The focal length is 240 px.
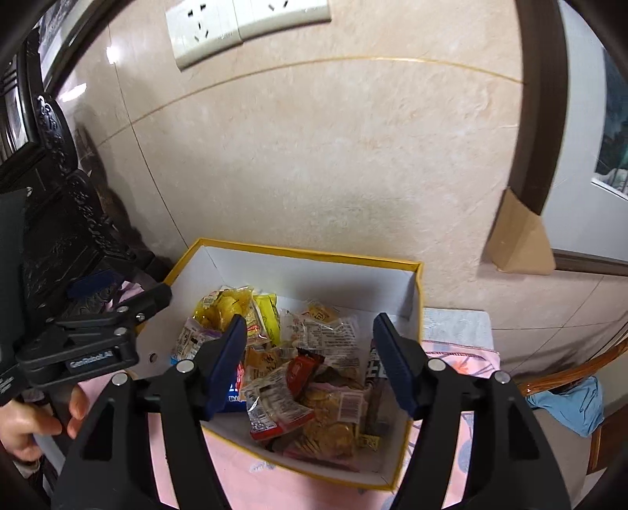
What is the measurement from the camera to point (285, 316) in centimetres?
35.4

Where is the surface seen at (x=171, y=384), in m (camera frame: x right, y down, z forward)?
(-0.047, 0.043, 0.062)

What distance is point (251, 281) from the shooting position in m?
0.382

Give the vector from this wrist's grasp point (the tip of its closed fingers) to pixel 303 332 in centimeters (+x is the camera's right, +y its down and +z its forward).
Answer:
(-1.0, 5.1, 14.0)

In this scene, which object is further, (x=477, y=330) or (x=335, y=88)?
(x=477, y=330)

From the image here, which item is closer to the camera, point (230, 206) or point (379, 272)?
point (379, 272)

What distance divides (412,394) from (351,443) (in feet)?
0.601

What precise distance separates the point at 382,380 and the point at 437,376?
212 millimetres

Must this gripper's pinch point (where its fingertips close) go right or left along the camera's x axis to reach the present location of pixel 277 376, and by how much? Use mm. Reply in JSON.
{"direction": "left", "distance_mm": 35}

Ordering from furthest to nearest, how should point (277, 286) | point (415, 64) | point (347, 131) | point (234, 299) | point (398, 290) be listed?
1. point (277, 286)
2. point (234, 299)
3. point (398, 290)
4. point (347, 131)
5. point (415, 64)

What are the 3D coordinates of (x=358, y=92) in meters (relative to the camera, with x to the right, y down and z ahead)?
(0.042, -0.145, 0.175)

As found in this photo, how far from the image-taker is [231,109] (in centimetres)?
21.2

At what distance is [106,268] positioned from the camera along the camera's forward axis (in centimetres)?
38.5

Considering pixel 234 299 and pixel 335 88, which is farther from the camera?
pixel 234 299

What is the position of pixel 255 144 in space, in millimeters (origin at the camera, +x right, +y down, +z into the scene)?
(-61, -121, 238)

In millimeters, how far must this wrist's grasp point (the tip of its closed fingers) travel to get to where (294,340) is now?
152

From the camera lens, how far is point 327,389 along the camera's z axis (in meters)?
0.221

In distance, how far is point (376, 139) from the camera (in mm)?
203

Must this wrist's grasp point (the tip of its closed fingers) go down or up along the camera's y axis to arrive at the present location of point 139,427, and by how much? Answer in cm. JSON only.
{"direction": "down", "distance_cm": 1.9}

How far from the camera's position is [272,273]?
34.6 cm

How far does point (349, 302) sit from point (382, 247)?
0.316 feet

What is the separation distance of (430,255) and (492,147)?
158 mm

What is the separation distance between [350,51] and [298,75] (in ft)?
0.173

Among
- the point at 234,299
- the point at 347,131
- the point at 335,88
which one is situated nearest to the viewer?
the point at 335,88

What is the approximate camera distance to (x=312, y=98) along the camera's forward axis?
0.620ft

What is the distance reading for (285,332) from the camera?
1.068 ft

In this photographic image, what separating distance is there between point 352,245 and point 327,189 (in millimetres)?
84
